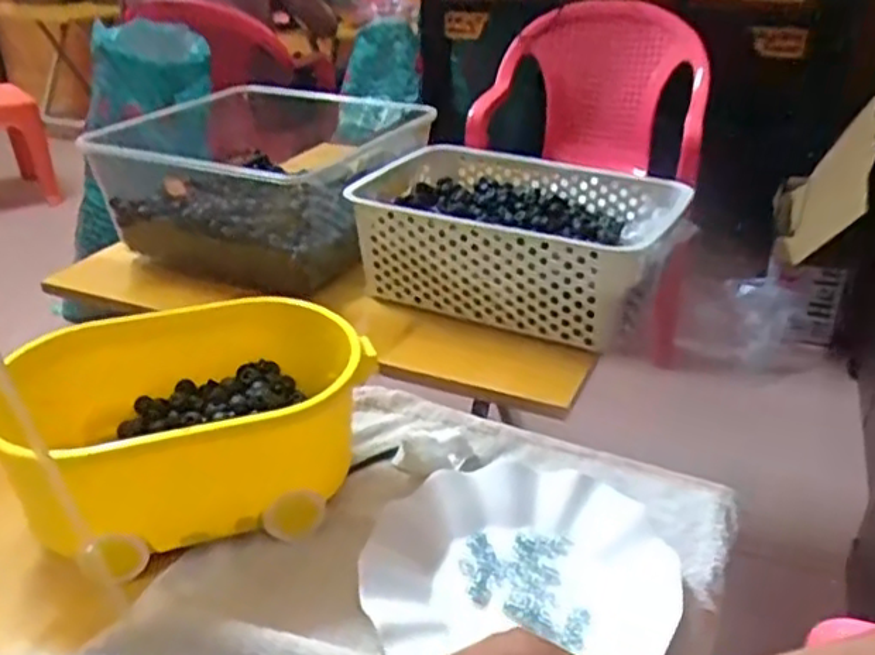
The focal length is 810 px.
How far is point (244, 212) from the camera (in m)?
0.88
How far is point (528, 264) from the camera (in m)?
0.79
